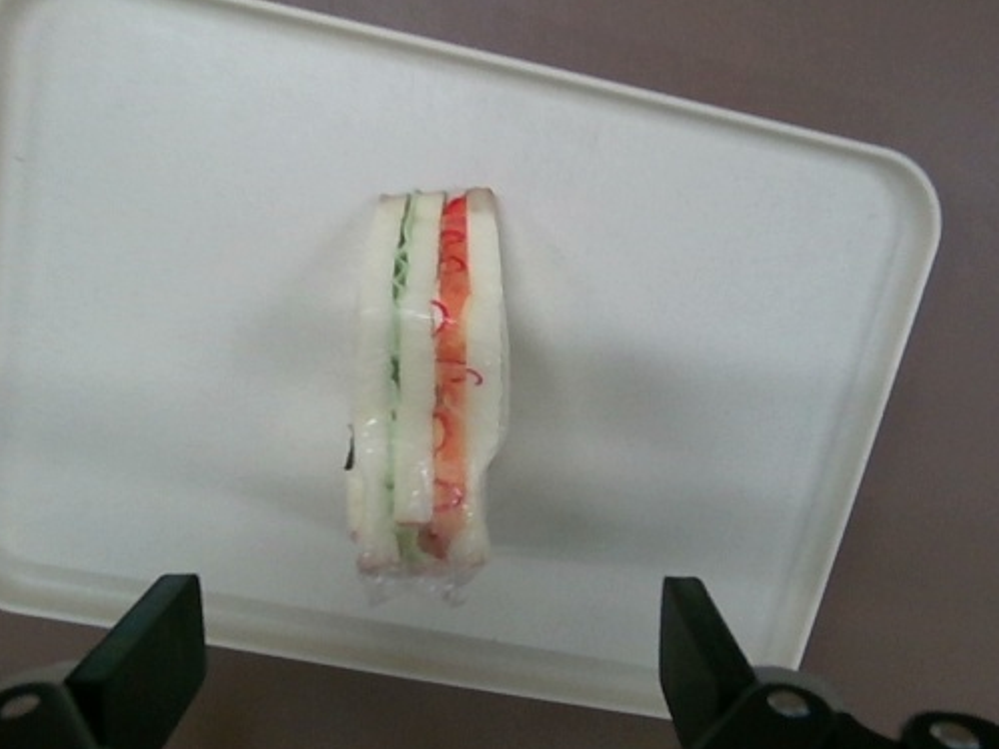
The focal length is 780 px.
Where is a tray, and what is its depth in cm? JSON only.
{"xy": [185, 147], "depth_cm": 30.3}
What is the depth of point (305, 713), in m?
0.359
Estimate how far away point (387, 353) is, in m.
0.262
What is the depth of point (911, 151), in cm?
32.0
